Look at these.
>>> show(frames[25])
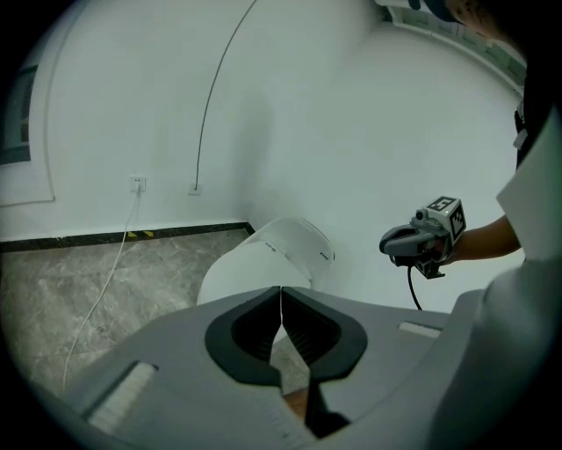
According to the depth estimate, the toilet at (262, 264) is 0.54 meters from the camera.
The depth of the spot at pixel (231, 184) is 0.93 meters.
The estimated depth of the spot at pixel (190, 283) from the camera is 0.68 meters.
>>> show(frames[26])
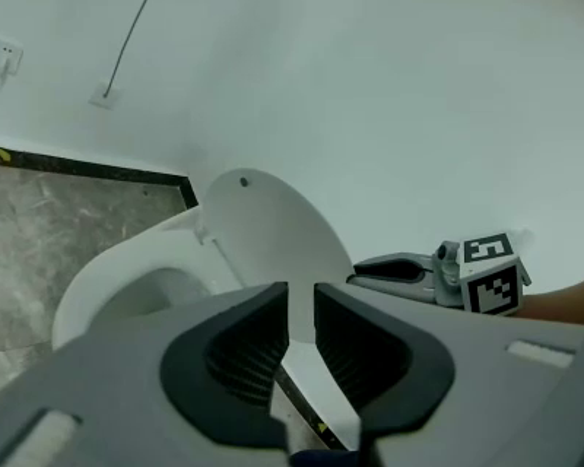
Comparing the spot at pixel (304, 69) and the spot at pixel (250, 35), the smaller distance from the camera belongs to the spot at pixel (250, 35).
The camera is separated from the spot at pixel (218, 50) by 0.59 meters.
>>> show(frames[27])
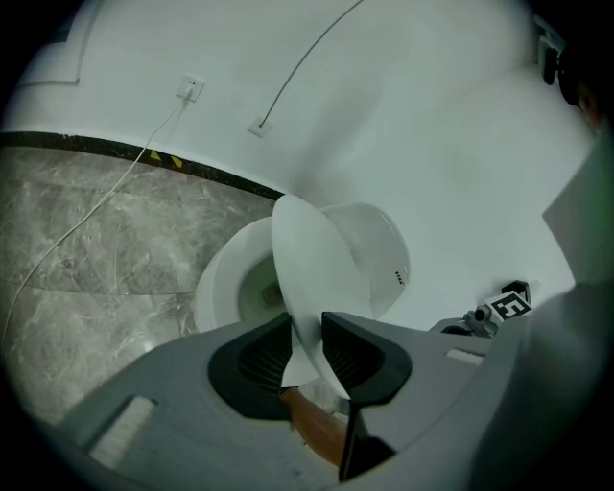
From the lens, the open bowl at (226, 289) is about 0.19 meters away.
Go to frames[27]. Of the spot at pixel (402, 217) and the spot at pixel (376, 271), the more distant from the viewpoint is the spot at pixel (402, 217).
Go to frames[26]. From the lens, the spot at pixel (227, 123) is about 0.98 meters away.
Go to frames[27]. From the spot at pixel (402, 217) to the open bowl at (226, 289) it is 0.84 meters.
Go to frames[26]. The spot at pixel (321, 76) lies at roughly 0.77 meters from the camera.
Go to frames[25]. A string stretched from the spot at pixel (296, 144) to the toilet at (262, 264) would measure 0.91 meters.
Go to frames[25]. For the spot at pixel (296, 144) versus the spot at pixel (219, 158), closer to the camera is the spot at pixel (219, 158).
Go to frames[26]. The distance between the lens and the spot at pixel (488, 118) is 0.53 meters.
